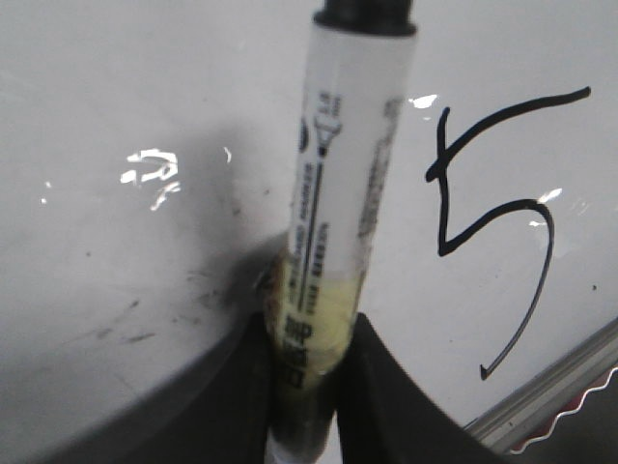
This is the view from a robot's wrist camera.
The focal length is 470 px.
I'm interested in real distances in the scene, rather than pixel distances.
The segment joining the spot at <522, 219> and the spot at <137, 87> has a length of 14.3 cm.
Comparing the spot at <495, 163> with the spot at <137, 87>, the nearer to the camera is the spot at <137, 87>.
The estimated distance from the spot at <157, 228> to the spot at <328, 332> is 4.6 cm.
The photo places the spot at <522, 219> at a depth of 18.0 cm.
Out of the spot at <425, 15> and the spot at <368, 357>, closest to the camera is the spot at <368, 357>.
Seen from the camera, the spot at <157, 228> lies at a depth of 10.9 cm.
The distance between the camera and the spot at <328, 332> comes out to 9.3 cm.
Measured point to point, the spot at <425, 15> and the spot at <368, 357> are 9.9 cm apart.
